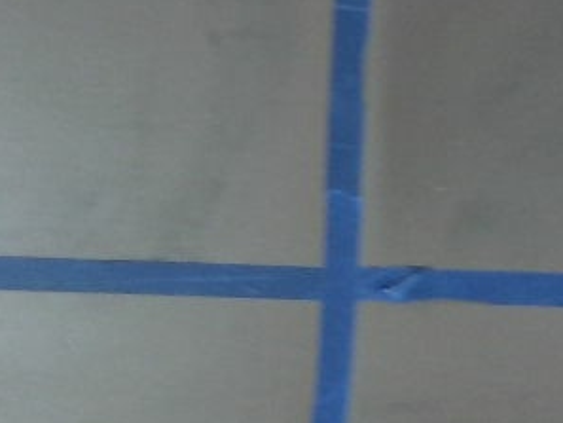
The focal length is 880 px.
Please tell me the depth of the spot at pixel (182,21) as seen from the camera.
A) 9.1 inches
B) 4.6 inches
A)
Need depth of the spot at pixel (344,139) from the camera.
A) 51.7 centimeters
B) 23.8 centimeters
B)
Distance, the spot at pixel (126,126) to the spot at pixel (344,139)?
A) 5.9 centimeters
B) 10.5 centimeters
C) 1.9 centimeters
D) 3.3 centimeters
A)
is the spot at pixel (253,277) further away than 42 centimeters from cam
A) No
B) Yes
A)
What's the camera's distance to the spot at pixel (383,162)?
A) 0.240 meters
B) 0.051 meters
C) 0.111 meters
A)
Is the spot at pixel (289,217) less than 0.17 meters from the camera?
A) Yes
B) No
B)
